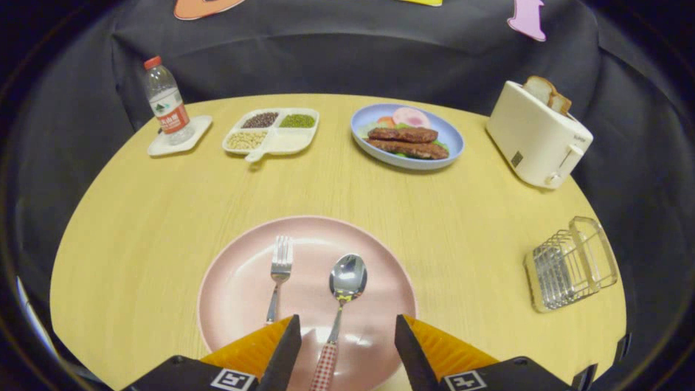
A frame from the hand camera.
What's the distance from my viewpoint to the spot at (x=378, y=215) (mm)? 288 millimeters
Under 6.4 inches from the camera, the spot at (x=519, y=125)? No
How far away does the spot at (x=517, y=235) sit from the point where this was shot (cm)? 27.3 centimeters
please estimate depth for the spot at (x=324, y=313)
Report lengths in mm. 190 millimeters
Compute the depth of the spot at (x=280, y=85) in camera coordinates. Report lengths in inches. 24.6 inches
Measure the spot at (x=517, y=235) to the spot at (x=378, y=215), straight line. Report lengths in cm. 21.0 centimeters
